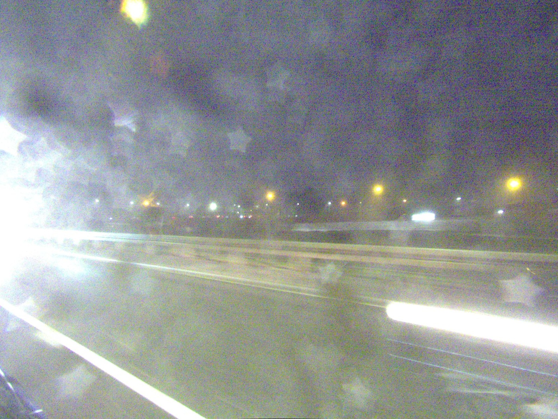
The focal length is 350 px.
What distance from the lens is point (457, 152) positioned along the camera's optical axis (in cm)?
1109

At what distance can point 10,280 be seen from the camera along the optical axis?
26.9ft

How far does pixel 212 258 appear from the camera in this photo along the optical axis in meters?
10.6

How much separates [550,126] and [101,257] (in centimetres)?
1503

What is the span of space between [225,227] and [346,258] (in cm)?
969

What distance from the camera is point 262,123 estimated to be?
1982mm

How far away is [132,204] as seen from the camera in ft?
87.8

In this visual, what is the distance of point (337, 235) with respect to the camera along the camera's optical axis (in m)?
13.5

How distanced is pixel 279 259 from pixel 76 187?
180 feet

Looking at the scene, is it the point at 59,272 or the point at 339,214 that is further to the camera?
the point at 339,214

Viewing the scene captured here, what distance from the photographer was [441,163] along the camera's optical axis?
11.3 meters

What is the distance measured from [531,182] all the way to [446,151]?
2507 millimetres

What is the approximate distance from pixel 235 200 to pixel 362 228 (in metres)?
11.5

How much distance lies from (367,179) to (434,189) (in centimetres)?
242

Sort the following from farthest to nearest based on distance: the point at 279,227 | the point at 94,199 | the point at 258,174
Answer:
the point at 94,199
the point at 258,174
the point at 279,227

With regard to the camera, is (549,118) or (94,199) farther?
(94,199)

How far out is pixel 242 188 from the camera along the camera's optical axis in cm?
2282

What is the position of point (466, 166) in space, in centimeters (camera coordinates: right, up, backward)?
(627, 139, -1159)

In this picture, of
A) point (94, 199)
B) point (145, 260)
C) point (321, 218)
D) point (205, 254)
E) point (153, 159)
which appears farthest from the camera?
point (94, 199)

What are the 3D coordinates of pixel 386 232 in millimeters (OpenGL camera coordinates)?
(3246, -663, -10425)

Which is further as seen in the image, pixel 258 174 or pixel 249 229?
pixel 258 174

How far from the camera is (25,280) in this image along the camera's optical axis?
8.12m

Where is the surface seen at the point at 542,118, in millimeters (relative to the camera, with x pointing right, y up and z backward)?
(8371, 2784, -10924)
